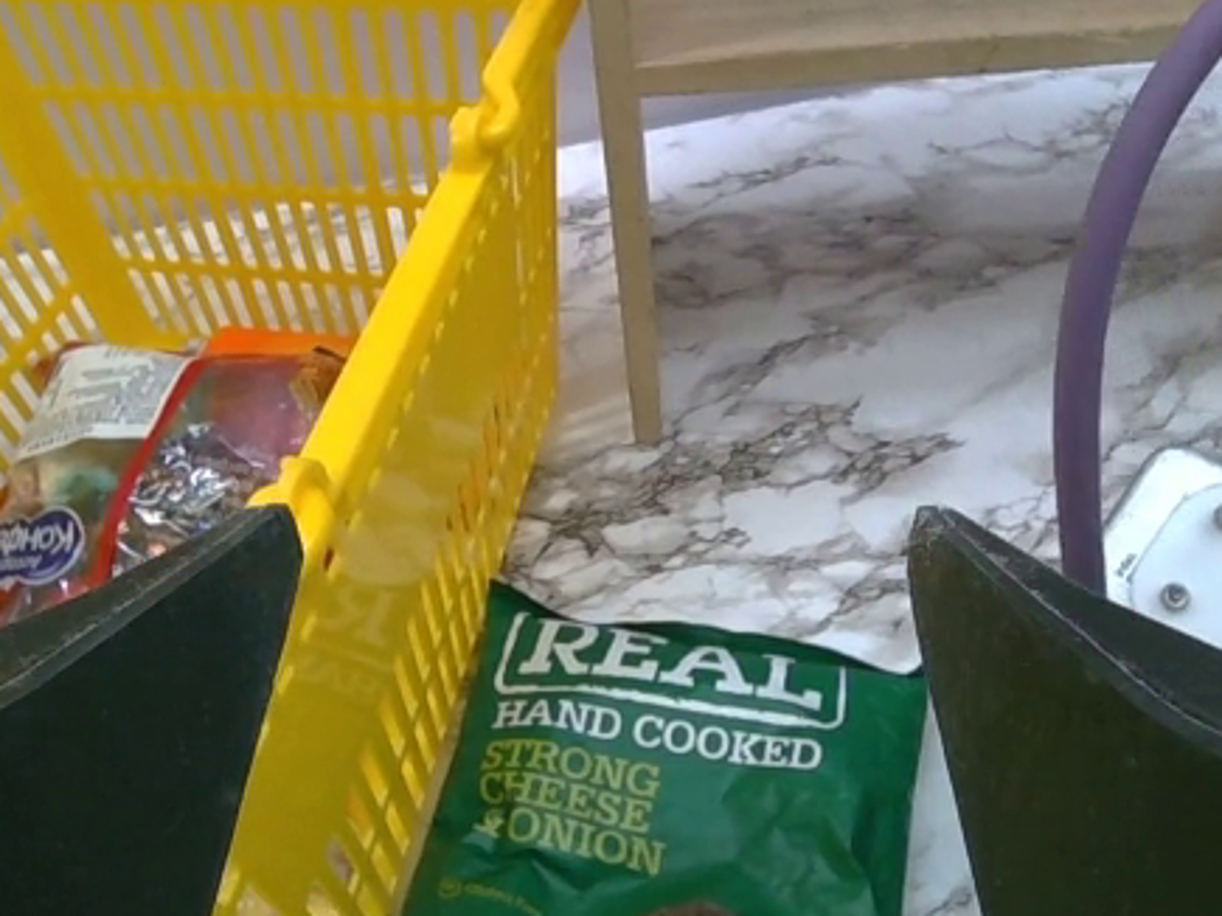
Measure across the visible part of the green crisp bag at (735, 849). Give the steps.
Actual span ≈ 16.5 cm
Edges: (437, 823), (902, 865)
Span in the image = √((902 - 437)² + (865 - 823)²) = 467 px
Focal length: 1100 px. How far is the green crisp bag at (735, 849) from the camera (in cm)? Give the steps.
Depth = focal length · actual span / span in the image = 1100 · 16.5 / 467 = 38.9 cm
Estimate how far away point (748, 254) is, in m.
0.666
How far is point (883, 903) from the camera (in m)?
0.371
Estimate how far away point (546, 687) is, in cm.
42.3
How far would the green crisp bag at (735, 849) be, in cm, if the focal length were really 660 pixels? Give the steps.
Depth = focal length · actual span / span in the image = 660 · 16.5 / 467 = 23.3 cm
